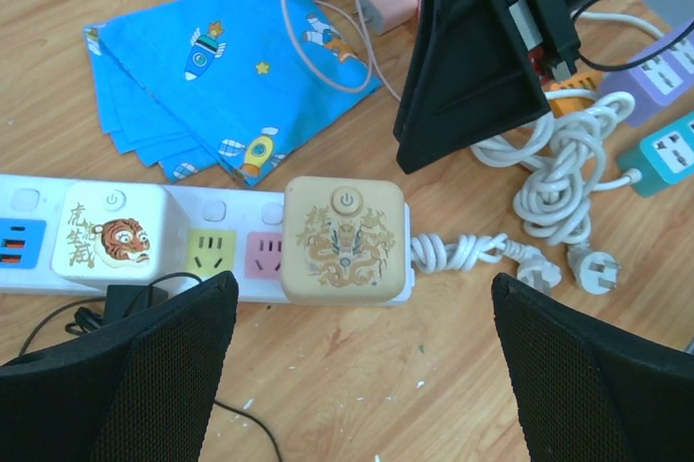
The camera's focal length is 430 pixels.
**Question:** If the blue cloth at (217,99) were pushed sideways toward the image's middle, would it go right or left? Return JSON.
**Answer:** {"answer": "right"}

**Question:** After turning this image 90 degrees to the right, is the white power strip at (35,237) in the top or bottom half? Return JSON.
**Answer:** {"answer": "top"}

**Question:** Is the strip of image to the left of the blue cloth at (217,99) narrower than the strip to its right? Return JSON.
**Answer:** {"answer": "yes"}

